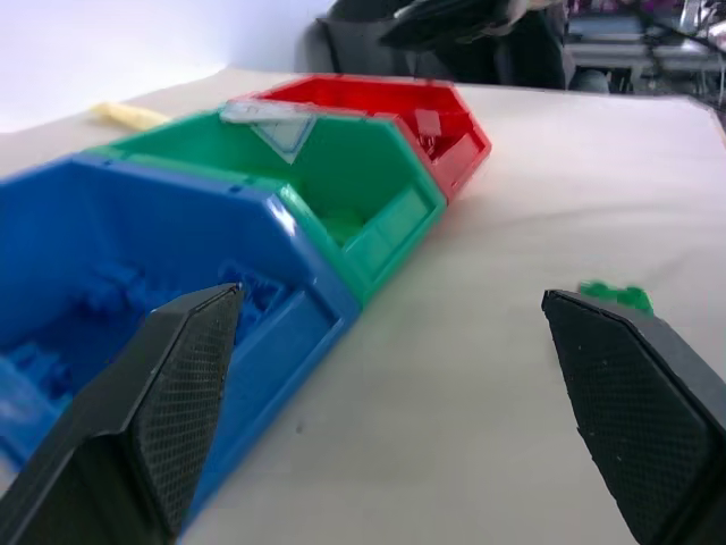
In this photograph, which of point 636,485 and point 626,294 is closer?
point 636,485

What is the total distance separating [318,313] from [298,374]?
0.100ft

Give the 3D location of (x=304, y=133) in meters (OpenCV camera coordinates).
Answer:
(-0.041, -0.100, 0.315)

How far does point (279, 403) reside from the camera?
6.54 inches

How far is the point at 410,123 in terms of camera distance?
0.333 meters

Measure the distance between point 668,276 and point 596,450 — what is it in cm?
23.6

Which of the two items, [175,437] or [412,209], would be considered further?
[412,209]

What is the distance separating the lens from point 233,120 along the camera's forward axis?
331mm

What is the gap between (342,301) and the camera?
0.205 metres

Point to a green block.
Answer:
(615, 295)

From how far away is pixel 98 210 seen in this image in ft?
0.847

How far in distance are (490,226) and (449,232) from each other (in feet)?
0.104

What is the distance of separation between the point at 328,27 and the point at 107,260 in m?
0.831

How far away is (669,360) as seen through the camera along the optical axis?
0.065m

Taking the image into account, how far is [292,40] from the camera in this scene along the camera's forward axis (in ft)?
2.852

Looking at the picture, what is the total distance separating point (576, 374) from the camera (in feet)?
0.287

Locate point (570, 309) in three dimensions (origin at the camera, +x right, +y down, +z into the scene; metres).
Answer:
(0.042, 0.007, 0.090)

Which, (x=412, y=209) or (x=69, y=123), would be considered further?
(x=69, y=123)
